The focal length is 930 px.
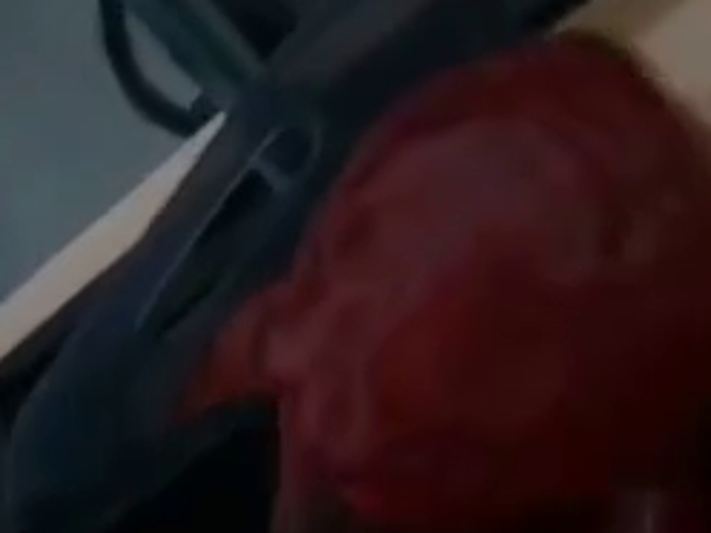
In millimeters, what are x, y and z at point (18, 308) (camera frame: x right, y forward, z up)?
(-96, 292, -12)

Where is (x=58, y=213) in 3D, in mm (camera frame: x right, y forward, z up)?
(-384, 1320, 70)

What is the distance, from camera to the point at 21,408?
252 mm

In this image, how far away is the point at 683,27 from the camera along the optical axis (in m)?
0.220

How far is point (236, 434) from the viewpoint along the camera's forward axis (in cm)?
9.6

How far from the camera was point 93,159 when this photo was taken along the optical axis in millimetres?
1303

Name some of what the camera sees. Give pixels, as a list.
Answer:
- dark red pepper (517,302)

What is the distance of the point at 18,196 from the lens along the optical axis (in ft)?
4.428

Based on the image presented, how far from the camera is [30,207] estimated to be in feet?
4.395

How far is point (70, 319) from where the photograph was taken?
27.9cm

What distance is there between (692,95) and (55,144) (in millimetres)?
1213

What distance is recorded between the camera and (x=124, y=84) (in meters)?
1.288
